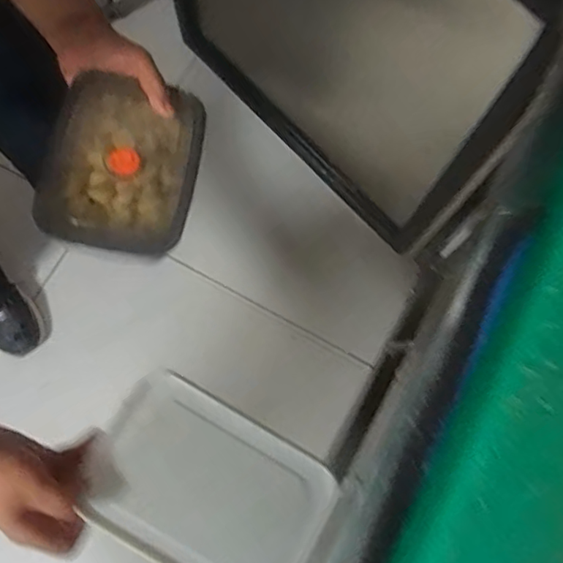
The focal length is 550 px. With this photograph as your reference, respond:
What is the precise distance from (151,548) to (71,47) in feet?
1.522

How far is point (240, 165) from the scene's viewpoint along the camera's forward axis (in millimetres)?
1190

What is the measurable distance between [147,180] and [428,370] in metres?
0.367

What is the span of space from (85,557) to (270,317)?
59.4cm

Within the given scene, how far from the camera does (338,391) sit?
100.7 cm

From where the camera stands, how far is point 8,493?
1.464 feet

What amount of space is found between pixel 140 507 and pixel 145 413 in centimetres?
8.1

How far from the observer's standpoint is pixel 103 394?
1.019m

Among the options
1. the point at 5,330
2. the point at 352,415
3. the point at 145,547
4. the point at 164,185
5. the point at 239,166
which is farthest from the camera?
the point at 239,166

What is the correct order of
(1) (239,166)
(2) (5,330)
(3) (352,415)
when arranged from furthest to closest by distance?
(1) (239,166) → (2) (5,330) → (3) (352,415)

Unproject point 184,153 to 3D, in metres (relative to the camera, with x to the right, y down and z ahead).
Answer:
(-0.095, -0.126, 0.542)

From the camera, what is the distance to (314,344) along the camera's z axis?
3.396 ft

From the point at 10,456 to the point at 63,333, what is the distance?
0.621m

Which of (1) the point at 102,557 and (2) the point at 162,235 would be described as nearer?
(2) the point at 162,235

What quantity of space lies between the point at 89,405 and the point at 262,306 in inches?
14.34

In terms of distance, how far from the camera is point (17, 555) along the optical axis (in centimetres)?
104.0

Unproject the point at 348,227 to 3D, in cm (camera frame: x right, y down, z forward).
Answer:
(13.6, -10.9, 112.8)

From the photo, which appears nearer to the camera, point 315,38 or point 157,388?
point 157,388

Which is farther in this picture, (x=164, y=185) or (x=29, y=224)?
(x=29, y=224)

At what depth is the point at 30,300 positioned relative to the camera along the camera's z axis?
1.038m

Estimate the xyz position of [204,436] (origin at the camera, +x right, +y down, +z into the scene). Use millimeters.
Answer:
(-72, 144, 513)

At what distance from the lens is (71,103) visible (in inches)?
20.72

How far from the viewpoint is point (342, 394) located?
1004 millimetres
